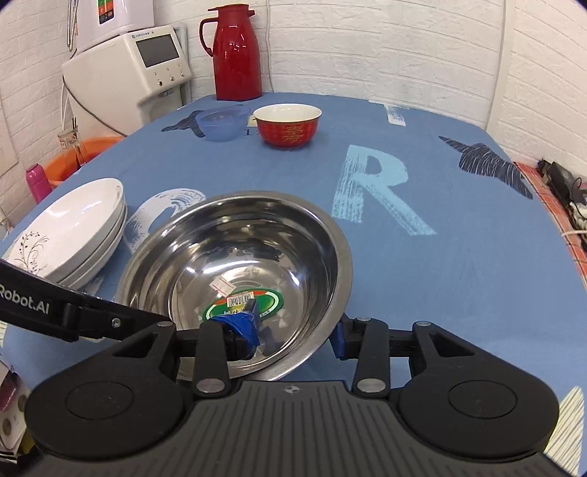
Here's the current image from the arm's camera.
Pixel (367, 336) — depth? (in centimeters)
Roughly 8.4 centimeters.
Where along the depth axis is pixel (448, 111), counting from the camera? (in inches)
Estimated at 25.1 inches.
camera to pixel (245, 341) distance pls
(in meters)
It's 0.100 meters away.
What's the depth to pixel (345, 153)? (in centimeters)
Pixel (345, 153) sits about 40.7 centimeters away.
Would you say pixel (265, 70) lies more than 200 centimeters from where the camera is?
no
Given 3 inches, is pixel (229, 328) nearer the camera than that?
no
